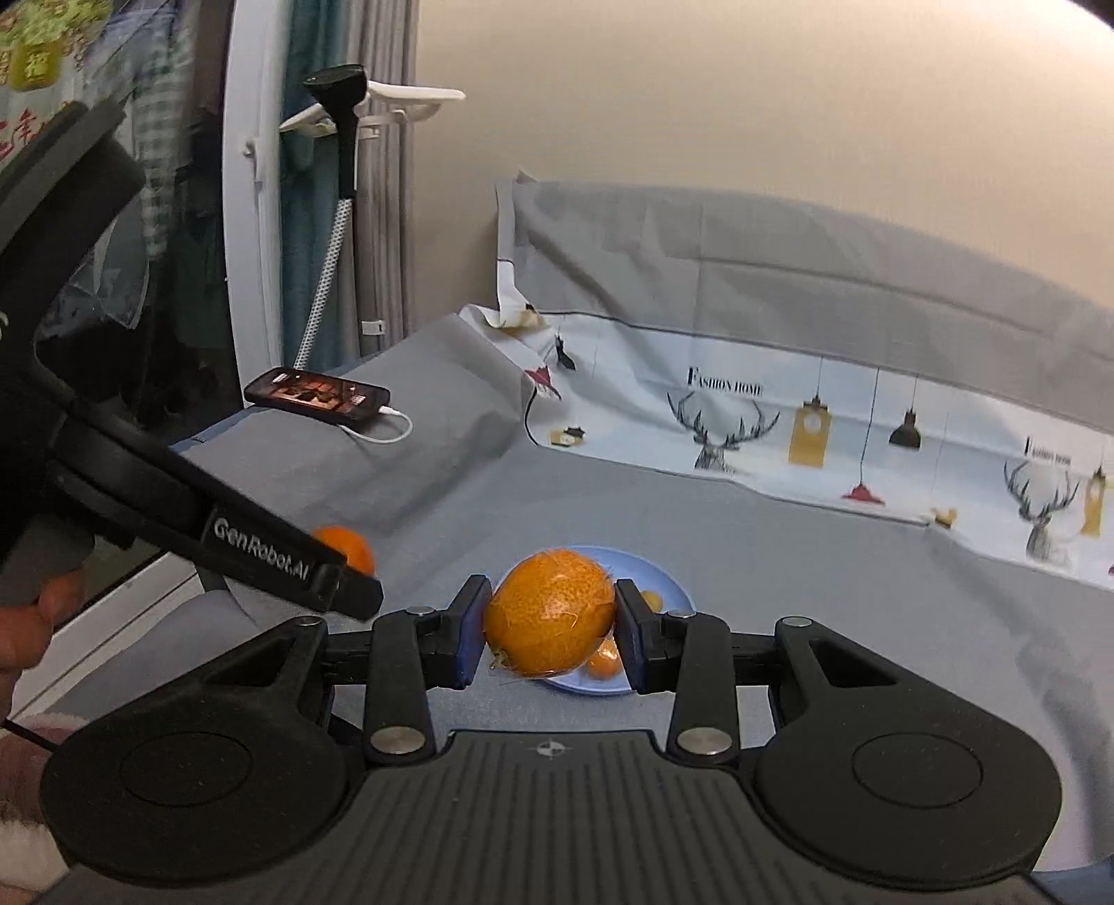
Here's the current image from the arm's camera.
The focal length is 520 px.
Which way does the orange at pixel [551, 610] need to move relative to the camera to reach the phone, farther or closer?
Options: farther | closer
farther
Left or right: which way does the orange at pixel [551, 610] travel to reach the phone in this shot?
Options: left | right
left
With respect to the picture, does the orange at pixel [551, 610] head down or up to reach the phone?
Options: down | up
up
Hey, can you tell me if the orange at pixel [551, 610] is narrower than 4 cm?
Options: Yes | No
Yes
